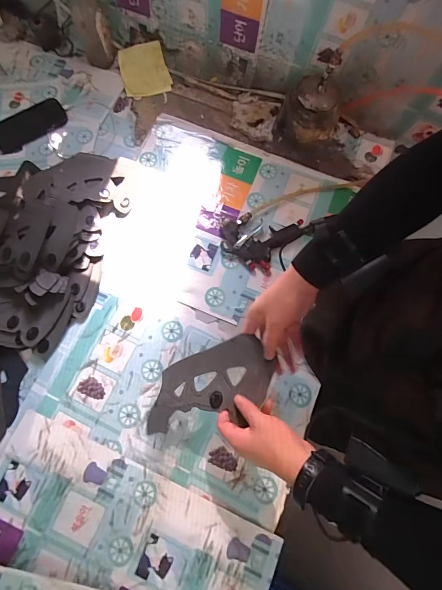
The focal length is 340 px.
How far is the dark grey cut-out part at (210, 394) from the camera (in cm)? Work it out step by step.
Endpoints: (146, 432), (276, 359)
Physical size ≈ 23.4 cm
Apparent size = √((276 - 146)² + (432 - 359)²) = 149 px
Depth = focal length × physical size / apparent size = 340 × 23.4 / 149 = 53.4 cm
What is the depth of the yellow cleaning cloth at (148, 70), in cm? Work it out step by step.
Endpoints: (136, 44), (151, 96)
Physical size ≈ 13.1 cm
Apparent size = √((151 - 136)² + (96 - 44)²) = 54 px
Depth = focal length × physical size / apparent size = 340 × 13.1 / 54 = 82.5 cm
